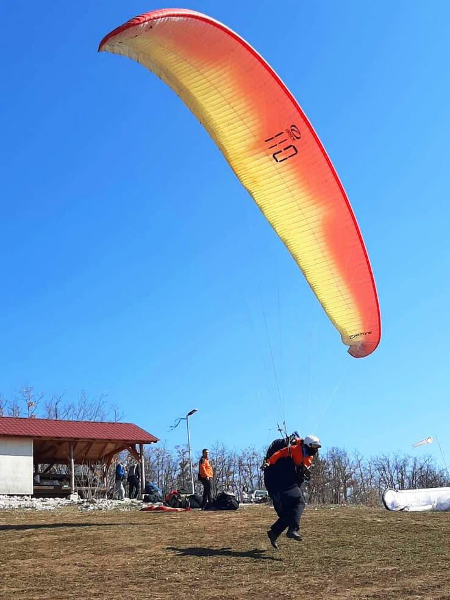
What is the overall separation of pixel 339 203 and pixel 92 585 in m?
6.57

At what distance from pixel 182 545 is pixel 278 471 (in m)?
1.56

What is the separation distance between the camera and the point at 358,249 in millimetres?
9898

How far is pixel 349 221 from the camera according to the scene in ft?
32.0

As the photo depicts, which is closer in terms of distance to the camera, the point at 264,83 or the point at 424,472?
the point at 264,83

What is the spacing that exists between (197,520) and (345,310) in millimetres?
4411

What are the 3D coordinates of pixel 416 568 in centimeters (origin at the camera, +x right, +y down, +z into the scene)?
(207, 289, 661)

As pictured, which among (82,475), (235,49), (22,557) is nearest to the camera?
(22,557)

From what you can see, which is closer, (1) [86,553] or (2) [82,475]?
(1) [86,553]

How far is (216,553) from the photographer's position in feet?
23.5

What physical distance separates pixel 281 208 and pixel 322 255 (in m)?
1.04

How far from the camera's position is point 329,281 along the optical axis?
1038 cm

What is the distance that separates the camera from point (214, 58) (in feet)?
29.8

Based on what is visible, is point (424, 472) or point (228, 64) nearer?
point (228, 64)

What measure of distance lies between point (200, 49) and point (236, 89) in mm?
814

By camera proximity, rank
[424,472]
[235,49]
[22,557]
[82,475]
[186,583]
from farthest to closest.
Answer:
1. [424,472]
2. [82,475]
3. [235,49]
4. [22,557]
5. [186,583]

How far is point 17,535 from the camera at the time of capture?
8.52m

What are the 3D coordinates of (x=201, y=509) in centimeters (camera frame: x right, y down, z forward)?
(-52, 462, 1352)

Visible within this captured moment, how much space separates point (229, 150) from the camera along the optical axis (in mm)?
10047

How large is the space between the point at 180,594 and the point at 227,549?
92.6 inches

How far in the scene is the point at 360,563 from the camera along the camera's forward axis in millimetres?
6828

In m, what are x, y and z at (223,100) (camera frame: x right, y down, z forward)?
(-0.02, -3.10, 9.55)

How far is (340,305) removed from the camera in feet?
34.7
